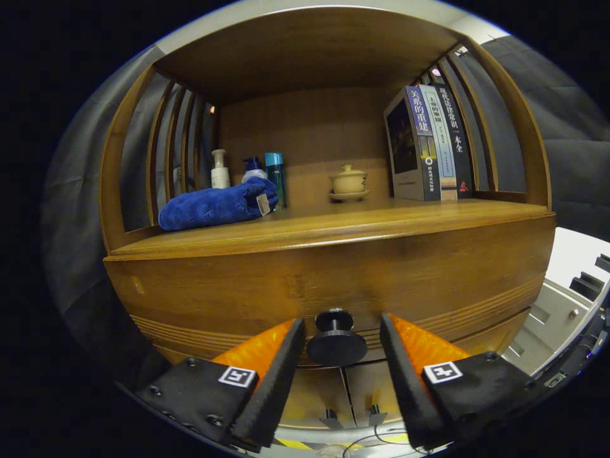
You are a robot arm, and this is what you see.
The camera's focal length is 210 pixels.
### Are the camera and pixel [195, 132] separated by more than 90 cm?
no

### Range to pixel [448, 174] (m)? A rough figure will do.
0.29 m

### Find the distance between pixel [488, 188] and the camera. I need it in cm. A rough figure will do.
25 cm

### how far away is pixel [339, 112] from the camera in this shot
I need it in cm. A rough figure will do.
48 cm

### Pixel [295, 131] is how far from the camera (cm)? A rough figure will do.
51 cm

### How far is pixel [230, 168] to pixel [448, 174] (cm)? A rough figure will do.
53 cm

